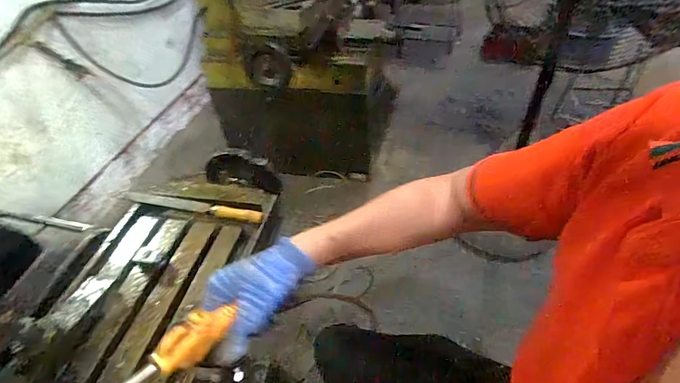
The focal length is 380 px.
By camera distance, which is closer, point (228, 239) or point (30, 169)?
point (228, 239)

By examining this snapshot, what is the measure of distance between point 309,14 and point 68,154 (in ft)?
4.18

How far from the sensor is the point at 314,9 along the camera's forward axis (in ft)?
3.79

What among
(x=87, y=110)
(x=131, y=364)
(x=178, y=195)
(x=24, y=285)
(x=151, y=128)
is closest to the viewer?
(x=131, y=364)

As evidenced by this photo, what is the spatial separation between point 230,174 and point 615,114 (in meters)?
0.62

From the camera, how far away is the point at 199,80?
239.5cm

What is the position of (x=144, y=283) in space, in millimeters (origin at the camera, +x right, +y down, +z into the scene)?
(-269, 126, 530)

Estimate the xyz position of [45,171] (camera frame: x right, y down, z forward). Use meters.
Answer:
(-1.239, -0.085, 1.617)

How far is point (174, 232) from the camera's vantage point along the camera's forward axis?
58.5 cm

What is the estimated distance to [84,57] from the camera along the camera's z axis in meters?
1.58

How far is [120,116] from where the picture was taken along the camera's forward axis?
1895 mm

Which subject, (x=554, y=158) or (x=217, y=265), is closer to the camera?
(x=554, y=158)

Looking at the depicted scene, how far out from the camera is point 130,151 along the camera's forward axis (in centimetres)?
203.3

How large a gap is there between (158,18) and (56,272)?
1.97 metres

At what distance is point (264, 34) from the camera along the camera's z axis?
1.27 meters

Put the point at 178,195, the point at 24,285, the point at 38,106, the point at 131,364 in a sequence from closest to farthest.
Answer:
1. the point at 131,364
2. the point at 24,285
3. the point at 178,195
4. the point at 38,106

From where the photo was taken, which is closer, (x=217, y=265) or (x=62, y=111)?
(x=217, y=265)

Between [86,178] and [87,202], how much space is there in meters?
0.11

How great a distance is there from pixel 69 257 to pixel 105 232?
6.1 centimetres

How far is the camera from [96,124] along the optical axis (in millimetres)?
1766

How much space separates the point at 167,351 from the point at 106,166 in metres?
1.93

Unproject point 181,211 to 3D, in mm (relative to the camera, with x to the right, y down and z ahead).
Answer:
(-264, 33, 642)

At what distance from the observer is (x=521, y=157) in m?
0.38
